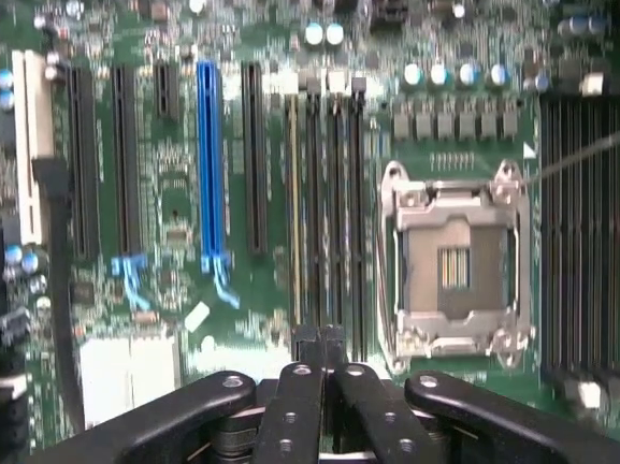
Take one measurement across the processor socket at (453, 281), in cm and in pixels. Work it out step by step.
True size ≈ 8.4 cm
Opposite edges: (451, 181), (455, 354)
Size in the image = √((455 - 451)² + (354 - 181)²) = 173 px
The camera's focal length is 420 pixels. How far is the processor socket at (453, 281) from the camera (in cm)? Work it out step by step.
Depth = focal length · true size / size in the image = 420 · 8.4 / 173 = 20.4 cm
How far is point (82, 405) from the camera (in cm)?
20.4
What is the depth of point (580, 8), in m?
0.204
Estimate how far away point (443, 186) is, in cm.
20.1
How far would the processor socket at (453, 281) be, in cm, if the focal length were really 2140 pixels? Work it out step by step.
Depth = focal length · true size / size in the image = 2140 · 8.4 / 173 = 103.9 cm
